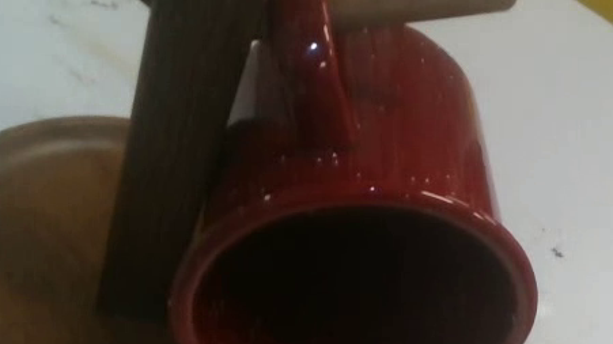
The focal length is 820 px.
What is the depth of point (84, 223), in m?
0.288
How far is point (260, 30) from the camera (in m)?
0.192
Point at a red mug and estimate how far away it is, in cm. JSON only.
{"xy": [354, 286], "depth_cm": 29.4}
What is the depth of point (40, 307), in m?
0.263
